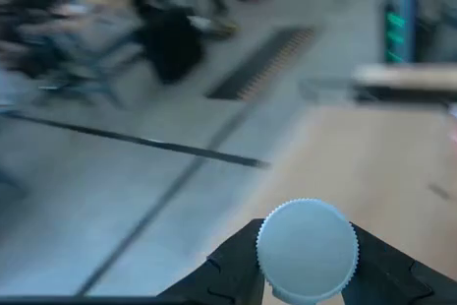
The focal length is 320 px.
Input: the white-capped medicine bottle @ (306,245) how wide
Output: Approximately 2.6 cm.
Input: Quick one: depth of the white-capped medicine bottle @ (306,245)?
Output: Approximately 8.0 cm.
